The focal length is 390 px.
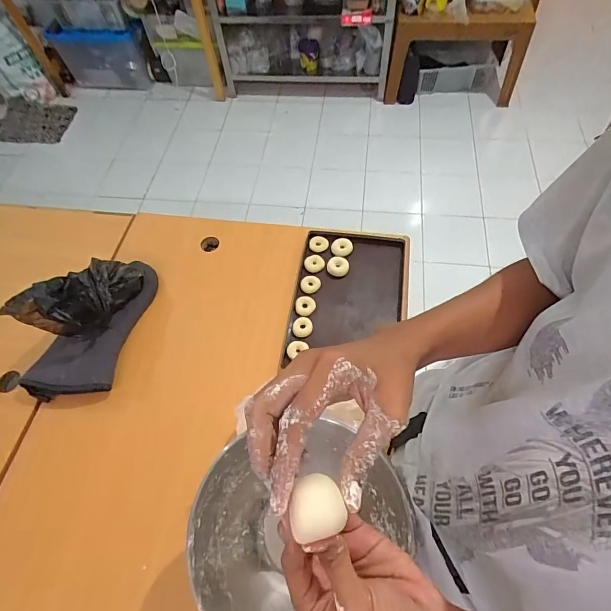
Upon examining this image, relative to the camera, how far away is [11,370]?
82.7 cm

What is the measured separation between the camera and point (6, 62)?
208.5 cm

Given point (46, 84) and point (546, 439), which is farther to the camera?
point (46, 84)

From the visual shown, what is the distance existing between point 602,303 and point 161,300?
829mm

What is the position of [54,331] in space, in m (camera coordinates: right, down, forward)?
(-0.482, 0.050, 0.745)

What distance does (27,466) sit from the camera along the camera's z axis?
762mm

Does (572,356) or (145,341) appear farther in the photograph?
(145,341)

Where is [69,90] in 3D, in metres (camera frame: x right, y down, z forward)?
(-1.370, -1.247, 2.247)

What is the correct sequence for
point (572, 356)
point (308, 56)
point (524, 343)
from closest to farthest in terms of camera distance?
point (572, 356)
point (524, 343)
point (308, 56)

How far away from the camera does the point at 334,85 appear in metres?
2.276

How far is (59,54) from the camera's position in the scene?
7.168ft

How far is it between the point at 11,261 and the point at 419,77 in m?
2.207

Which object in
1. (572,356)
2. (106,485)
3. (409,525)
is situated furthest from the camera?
(106,485)

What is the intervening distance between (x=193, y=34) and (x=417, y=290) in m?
1.780

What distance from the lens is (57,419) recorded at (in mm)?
783

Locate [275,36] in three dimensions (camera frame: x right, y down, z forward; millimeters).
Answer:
(-160, -1448, 2084)

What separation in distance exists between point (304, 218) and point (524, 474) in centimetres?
174.8

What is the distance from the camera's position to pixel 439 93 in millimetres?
2288

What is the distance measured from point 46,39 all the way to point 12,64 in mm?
229

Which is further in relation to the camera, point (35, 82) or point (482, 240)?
point (35, 82)

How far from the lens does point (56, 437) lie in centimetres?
78.1

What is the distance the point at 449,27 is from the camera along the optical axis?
1993 mm

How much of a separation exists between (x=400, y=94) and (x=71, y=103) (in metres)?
1.912
